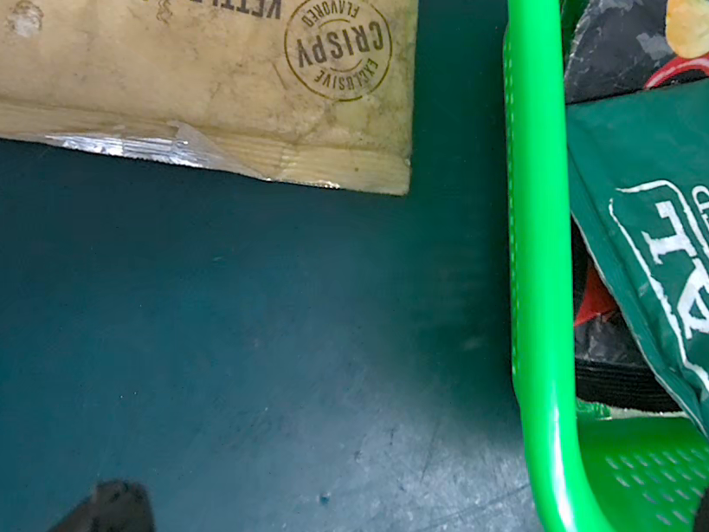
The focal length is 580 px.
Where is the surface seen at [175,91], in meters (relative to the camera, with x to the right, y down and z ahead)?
(-0.066, -0.063, 0.223)

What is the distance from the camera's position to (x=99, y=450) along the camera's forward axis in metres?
0.233

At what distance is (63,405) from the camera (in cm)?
23.1

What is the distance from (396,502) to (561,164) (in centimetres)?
15.2

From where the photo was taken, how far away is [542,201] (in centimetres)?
16.1

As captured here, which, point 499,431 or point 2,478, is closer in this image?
point 2,478

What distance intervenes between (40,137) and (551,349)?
7.49 inches

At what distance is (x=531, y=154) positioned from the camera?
161mm

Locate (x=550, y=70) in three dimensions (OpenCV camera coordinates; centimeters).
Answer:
(5.8, -5.4, 16.0)

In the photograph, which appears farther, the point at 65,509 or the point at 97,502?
the point at 65,509

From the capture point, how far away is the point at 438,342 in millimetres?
252

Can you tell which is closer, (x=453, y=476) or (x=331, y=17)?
(x=331, y=17)

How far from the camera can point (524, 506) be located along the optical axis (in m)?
0.258

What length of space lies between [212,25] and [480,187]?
0.418 feet

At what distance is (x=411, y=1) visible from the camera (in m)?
0.239

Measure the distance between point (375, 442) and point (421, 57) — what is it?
155 mm

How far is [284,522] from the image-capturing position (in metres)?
0.243

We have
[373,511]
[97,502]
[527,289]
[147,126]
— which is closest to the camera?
[97,502]

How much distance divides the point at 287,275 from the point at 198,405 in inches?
2.18

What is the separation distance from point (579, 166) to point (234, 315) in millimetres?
146

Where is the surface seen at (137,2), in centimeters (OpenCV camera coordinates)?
(-8.0, -9.4, 22.0)

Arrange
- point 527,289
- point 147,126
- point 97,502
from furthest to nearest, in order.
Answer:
1. point 147,126
2. point 527,289
3. point 97,502

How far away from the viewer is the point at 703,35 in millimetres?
221
